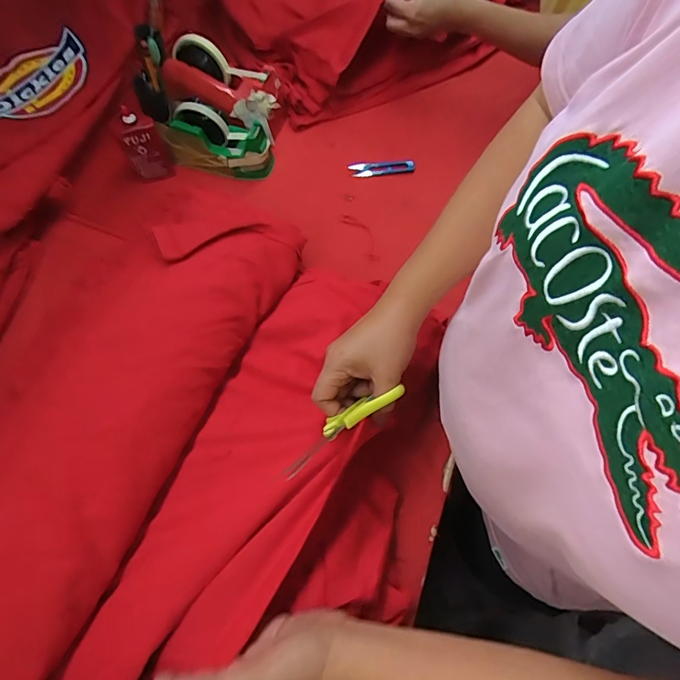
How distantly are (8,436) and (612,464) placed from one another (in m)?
0.55

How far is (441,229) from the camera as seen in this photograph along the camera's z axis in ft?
1.39

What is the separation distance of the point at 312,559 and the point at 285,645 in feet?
0.35

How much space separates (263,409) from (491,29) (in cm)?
66.9

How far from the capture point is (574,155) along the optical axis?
23.0 cm

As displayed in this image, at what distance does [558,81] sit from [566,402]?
0.873 feet

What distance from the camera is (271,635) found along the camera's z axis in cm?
38.9

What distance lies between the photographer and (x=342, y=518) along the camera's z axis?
18.49 inches

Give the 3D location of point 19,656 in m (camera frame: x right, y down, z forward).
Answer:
(-0.264, 0.261, 0.361)

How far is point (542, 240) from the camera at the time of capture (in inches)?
9.56

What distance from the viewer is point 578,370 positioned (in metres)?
0.23

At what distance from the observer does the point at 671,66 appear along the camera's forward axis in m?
0.19

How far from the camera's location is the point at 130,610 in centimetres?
41.5

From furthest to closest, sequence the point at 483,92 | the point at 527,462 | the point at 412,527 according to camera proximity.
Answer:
1. the point at 483,92
2. the point at 412,527
3. the point at 527,462

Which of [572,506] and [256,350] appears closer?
[572,506]

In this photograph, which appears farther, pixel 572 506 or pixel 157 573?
pixel 157 573

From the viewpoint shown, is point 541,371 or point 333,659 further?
point 333,659

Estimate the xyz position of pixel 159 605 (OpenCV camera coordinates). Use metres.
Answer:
(-0.172, 0.252, 0.415)

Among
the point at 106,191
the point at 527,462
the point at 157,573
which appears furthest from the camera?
the point at 106,191

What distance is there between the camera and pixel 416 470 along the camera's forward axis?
1.728 ft

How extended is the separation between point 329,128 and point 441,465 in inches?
22.94

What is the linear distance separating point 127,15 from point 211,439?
2.286ft

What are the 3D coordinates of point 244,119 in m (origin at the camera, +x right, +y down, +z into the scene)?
(-0.153, -0.355, 0.703)
